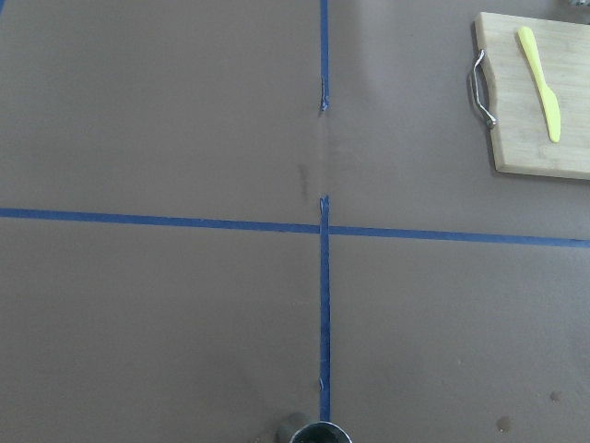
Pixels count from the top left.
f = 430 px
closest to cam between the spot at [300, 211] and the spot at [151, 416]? spot at [151, 416]
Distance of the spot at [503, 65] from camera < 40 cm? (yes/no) no
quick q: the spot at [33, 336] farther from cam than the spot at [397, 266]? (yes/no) no
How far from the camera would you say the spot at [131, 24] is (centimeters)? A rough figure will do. 53
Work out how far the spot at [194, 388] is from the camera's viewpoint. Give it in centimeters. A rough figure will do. 40
